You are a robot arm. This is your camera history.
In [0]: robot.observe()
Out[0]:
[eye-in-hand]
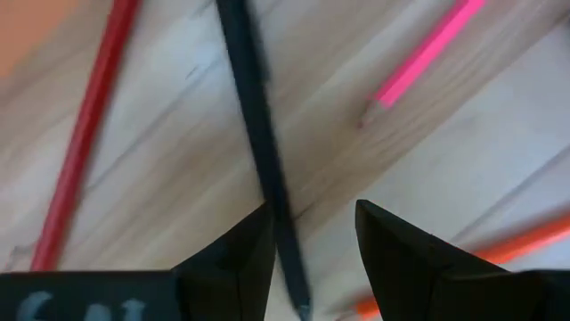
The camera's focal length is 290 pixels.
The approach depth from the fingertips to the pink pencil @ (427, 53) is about 0.02 m.
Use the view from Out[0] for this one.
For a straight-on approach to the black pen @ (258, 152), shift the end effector 0.02 m to the left and 0.02 m up.
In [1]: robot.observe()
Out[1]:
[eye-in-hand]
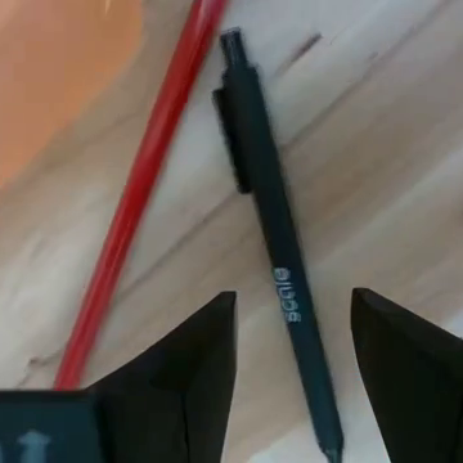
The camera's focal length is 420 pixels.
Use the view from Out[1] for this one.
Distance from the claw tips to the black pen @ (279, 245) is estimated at 0.02 m.
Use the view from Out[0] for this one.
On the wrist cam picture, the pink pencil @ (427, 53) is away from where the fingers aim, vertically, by 0.06 m up.
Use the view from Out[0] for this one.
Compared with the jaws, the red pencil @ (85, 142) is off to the left.
